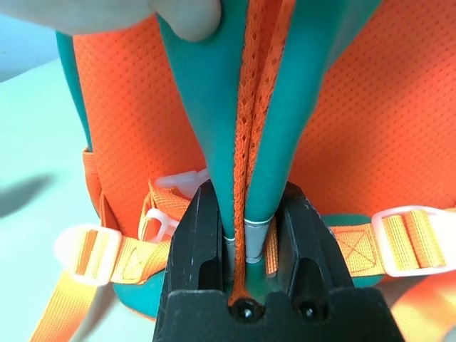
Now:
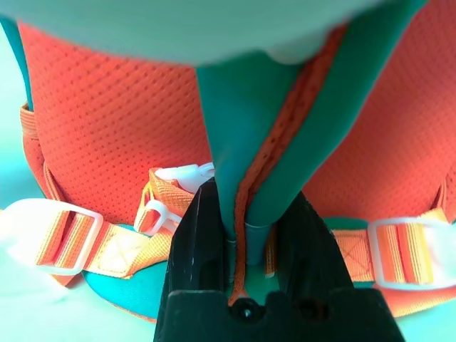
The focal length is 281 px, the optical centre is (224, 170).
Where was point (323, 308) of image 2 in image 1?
on the gripper
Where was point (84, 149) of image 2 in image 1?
out of view
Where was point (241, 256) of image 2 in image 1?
moved
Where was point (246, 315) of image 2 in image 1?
on the gripper
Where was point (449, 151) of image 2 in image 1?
out of view
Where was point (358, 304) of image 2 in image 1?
on the gripper
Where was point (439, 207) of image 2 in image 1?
out of view
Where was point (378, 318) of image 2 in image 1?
on the gripper
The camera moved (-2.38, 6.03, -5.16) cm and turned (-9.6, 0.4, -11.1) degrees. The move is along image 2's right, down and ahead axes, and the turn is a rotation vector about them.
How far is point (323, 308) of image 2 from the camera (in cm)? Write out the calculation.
In image 1: it moves with the camera, so can't triangulate
Depth ≈ 6.2 cm
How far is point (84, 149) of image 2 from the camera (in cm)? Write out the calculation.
In image 1: out of view, so can't triangulate
Depth ≈ 13.0 cm
